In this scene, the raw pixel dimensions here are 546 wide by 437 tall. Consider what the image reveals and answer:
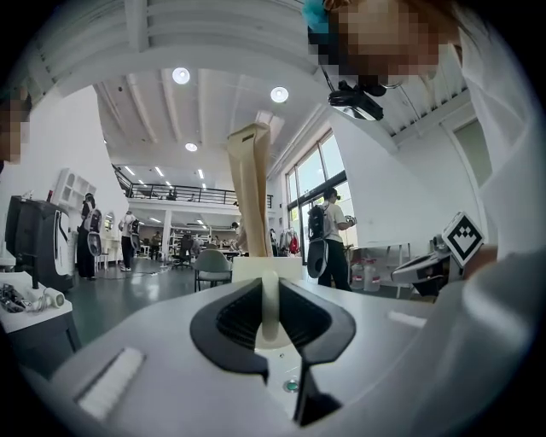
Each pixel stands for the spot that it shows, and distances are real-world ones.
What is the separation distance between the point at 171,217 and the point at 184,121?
183.56 inches

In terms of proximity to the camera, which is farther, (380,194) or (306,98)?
(306,98)

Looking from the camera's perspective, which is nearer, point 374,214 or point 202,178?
point 374,214

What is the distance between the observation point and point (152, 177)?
6928 millimetres

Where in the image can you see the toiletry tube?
[250, 188]

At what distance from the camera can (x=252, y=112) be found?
449.2 centimetres

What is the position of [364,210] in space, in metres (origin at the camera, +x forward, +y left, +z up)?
(2.437, -2.091, 0.129)

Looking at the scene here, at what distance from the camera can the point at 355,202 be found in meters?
2.66

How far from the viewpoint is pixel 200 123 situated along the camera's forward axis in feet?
15.65

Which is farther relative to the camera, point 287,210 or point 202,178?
point 202,178

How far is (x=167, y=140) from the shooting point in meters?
5.36

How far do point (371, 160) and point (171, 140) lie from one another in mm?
8814

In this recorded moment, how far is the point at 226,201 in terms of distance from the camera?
6.52 m

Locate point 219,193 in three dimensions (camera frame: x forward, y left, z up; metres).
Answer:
(6.537, 2.630, 1.223)

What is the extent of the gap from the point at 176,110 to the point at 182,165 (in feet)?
9.59

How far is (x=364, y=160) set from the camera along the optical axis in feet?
7.94

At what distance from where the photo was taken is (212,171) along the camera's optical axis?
6838 mm

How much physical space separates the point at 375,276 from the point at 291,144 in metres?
5.37
